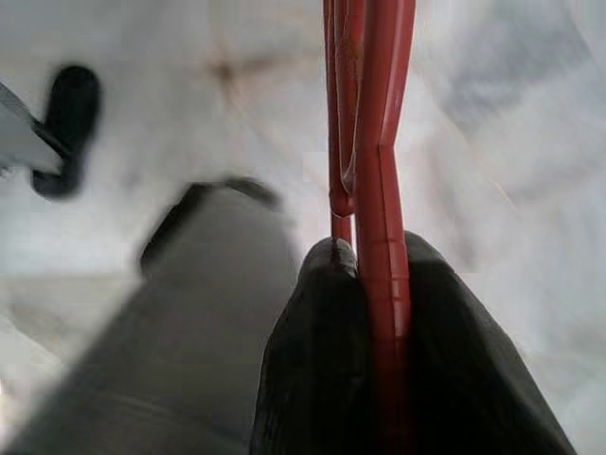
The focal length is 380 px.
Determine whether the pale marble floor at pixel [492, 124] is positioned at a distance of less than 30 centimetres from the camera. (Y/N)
N.
